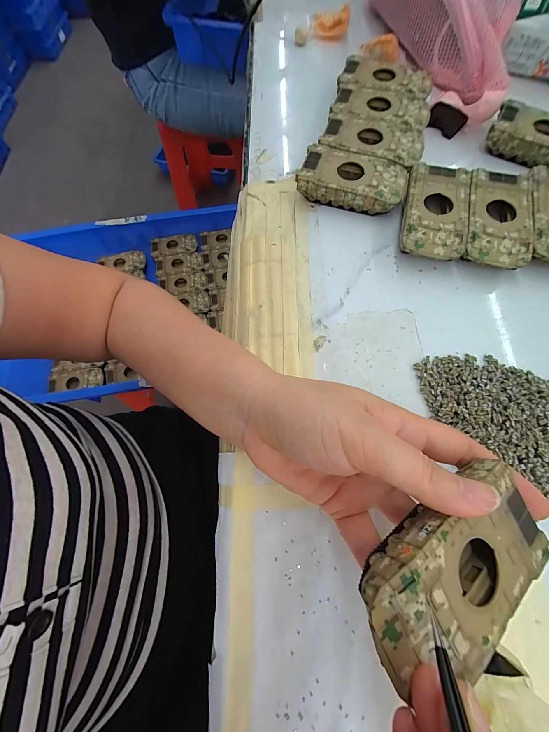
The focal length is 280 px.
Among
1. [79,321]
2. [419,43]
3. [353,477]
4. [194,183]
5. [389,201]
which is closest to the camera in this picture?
[353,477]

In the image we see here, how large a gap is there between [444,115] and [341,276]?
0.750ft

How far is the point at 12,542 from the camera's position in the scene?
0.471 ft

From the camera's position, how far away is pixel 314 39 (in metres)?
0.37

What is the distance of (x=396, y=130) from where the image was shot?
27.4 cm

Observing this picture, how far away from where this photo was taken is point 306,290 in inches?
9.66

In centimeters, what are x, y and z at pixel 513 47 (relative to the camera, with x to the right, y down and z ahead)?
(26.6, -35.4, 31.1)

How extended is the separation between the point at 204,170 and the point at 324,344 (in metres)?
1.34

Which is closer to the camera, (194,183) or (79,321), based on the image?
(79,321)

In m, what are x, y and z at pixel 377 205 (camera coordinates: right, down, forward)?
(0.093, -0.146, 0.254)

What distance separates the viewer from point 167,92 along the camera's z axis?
26.26 inches

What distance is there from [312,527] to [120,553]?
170 mm

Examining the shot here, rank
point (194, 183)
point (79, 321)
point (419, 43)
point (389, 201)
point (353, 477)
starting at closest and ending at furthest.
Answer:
point (353, 477)
point (79, 321)
point (389, 201)
point (419, 43)
point (194, 183)

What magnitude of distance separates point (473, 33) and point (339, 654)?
0.54 meters

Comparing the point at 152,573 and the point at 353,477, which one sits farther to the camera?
the point at 152,573

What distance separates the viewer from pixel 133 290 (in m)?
0.26

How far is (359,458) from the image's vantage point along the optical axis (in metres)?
0.12

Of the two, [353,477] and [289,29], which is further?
[289,29]

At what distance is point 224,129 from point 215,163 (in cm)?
52.9

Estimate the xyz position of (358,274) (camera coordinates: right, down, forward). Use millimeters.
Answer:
(75, -82, 250)

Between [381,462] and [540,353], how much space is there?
0.658ft

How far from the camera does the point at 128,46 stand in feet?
2.04

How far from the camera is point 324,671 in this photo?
0.530 feet
